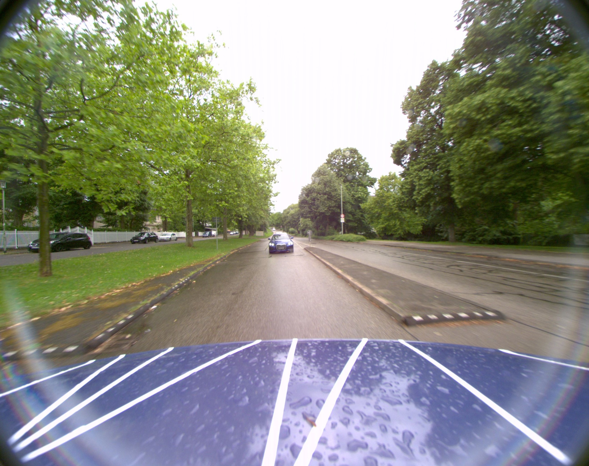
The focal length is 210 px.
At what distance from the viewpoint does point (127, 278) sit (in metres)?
7.22

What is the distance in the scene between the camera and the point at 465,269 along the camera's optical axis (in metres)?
8.26

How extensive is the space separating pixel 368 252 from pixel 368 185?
3092 centimetres

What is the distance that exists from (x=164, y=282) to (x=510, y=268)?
13.5 metres

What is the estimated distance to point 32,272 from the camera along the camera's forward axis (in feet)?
25.5

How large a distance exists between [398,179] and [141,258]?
32.3m

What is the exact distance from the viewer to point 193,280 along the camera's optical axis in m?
7.83

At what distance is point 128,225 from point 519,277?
1884 inches

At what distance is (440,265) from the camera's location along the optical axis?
9.29 m

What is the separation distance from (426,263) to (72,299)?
12.8 m

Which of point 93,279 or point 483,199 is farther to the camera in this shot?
point 483,199

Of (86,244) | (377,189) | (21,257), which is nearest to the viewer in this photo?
(21,257)

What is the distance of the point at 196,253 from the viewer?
15668 millimetres

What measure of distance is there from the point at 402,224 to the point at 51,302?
33.5 meters

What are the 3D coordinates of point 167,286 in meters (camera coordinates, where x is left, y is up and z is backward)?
(4.19, -1.66, -6.77)

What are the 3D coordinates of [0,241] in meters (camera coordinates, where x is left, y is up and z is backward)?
(23.60, -0.50, -16.52)

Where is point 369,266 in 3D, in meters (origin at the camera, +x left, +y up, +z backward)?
(-3.25, -1.37, -9.14)

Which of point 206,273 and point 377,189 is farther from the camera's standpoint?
point 377,189

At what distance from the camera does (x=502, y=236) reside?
23594 mm

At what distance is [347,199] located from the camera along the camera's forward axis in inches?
1434

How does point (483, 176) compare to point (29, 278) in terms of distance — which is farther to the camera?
point (483, 176)

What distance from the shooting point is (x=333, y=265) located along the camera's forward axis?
9070 mm

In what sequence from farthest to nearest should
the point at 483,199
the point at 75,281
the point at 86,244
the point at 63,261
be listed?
the point at 86,244, the point at 483,199, the point at 63,261, the point at 75,281
